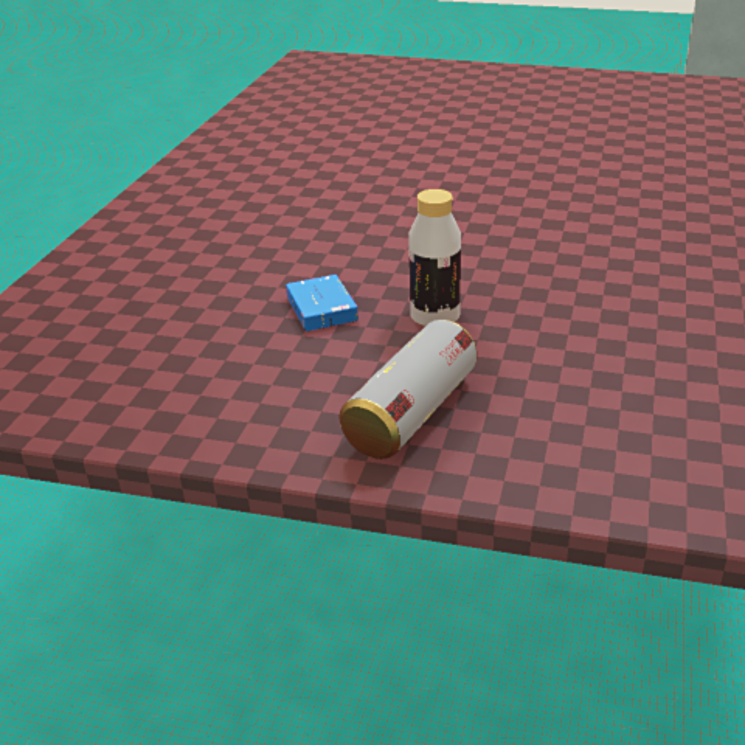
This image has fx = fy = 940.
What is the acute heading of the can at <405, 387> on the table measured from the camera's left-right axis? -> 58 degrees.
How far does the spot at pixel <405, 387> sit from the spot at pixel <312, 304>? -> 0.20m.
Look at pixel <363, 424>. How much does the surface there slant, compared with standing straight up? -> 0 degrees.
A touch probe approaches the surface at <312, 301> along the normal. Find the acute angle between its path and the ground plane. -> 90 degrees.
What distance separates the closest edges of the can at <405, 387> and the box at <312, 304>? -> 0.09m.
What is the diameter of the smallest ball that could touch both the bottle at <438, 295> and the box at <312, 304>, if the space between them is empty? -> 0.05m.
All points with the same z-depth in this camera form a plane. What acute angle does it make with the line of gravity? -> 35 degrees.
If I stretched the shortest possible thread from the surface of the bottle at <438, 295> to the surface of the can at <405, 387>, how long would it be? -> 0.06m.
